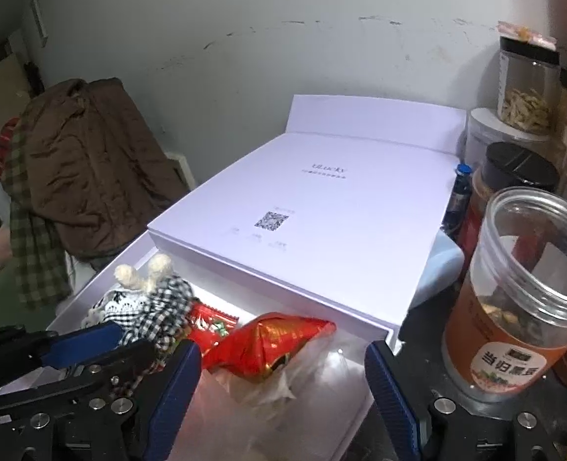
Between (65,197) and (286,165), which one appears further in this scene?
(65,197)

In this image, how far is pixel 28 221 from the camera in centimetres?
50.0

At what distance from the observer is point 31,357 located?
4.41 inches

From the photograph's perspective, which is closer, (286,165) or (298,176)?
(298,176)

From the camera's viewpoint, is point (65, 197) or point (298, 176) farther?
point (65, 197)

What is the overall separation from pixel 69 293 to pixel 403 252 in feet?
2.366

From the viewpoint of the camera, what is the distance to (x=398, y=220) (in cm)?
20.1

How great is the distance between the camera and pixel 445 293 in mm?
213

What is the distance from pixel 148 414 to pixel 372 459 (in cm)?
14.1

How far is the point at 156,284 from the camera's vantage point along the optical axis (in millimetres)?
199

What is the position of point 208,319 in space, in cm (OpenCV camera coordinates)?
(-5.2, 6.0, 19.8)

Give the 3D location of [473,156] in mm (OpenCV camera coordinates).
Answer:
(173, -73, 235)

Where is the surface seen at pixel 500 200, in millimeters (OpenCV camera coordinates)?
(112, -19, 128)

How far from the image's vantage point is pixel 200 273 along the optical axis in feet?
0.767

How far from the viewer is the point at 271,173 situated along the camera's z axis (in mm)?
286

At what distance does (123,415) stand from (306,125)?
1.200 feet

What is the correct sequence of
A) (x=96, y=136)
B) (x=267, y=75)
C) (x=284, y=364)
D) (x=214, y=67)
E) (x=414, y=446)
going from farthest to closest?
(x=96, y=136)
(x=214, y=67)
(x=267, y=75)
(x=284, y=364)
(x=414, y=446)

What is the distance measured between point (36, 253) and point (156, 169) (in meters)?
0.364

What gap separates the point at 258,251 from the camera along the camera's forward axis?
19.7cm

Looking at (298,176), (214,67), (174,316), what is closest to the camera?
(174,316)

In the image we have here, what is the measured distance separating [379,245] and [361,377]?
0.085 metres

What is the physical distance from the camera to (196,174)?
0.779 meters

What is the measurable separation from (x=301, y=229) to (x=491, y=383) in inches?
6.27
